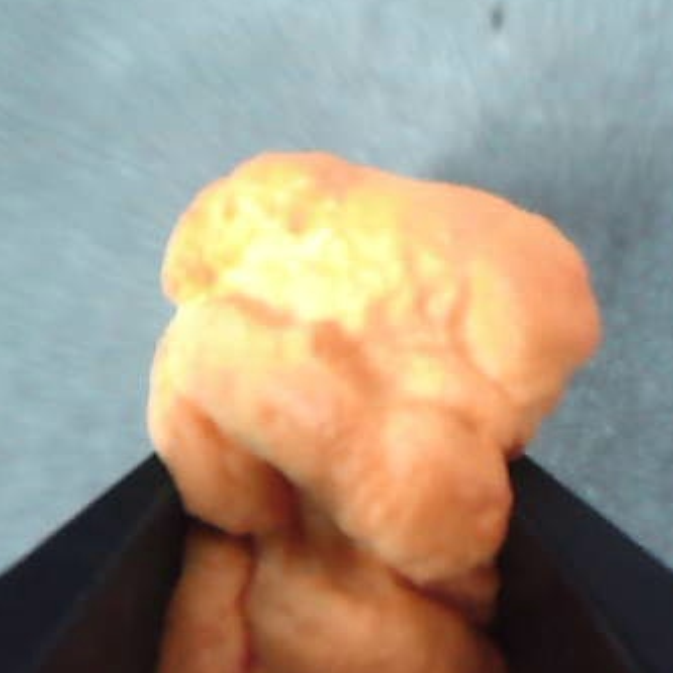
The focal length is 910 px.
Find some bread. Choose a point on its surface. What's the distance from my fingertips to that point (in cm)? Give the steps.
Where the fingertips would meet: pixel (338, 460), depth ≈ 12.3 cm
Bread: pixel (358, 348), depth ≈ 9.2 cm
Ahead = object depth - fingertip depth = 9.2 - 12.3 = -3.1 cm
Right of the fingertips ≈ 0.2 cm
Down from the fingertips ≈ -1.9 cm
Total distance = sqrt(ahead^2 + right^2 + down^2) = sqrt((-3.1)^2 + 0.2^2 + (-1.9)^2) = 3.6 cm
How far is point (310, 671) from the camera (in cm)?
8.8
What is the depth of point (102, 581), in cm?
8.4
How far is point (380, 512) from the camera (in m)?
0.09
